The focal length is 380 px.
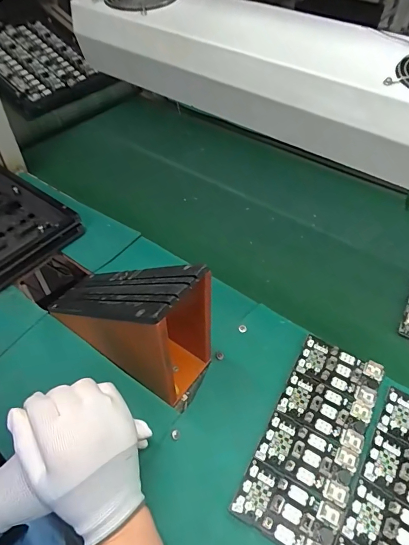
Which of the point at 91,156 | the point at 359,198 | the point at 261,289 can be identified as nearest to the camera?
the point at 261,289

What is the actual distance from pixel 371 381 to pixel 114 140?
2.095 feet

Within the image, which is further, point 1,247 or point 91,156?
point 91,156

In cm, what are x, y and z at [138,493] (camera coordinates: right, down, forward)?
(-6.0, 20.1, 34.9)

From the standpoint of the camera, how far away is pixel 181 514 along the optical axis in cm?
37.3

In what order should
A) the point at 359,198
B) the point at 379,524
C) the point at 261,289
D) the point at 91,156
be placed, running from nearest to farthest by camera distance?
the point at 379,524 < the point at 261,289 < the point at 359,198 < the point at 91,156

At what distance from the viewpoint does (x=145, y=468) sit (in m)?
0.398

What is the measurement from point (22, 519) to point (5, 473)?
44mm

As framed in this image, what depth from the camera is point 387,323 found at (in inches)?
20.66

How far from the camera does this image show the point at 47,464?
0.317 m

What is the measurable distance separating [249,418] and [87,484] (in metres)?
0.187

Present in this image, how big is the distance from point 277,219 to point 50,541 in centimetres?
57.8

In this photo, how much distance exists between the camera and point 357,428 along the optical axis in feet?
1.385

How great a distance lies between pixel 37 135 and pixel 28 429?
0.688m

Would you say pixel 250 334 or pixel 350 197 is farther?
pixel 350 197

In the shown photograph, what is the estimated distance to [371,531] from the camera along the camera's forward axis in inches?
14.24

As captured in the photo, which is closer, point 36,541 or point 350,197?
point 36,541

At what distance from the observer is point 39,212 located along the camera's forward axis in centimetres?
62.4

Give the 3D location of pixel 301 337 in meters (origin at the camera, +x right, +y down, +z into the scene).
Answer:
(0.127, 0.084, 0.498)

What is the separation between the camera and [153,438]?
1.364ft

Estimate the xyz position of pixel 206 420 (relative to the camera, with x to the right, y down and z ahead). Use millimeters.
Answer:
(2, 167, 430)

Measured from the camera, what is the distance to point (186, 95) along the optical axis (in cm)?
70.6

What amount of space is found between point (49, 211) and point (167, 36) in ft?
1.061
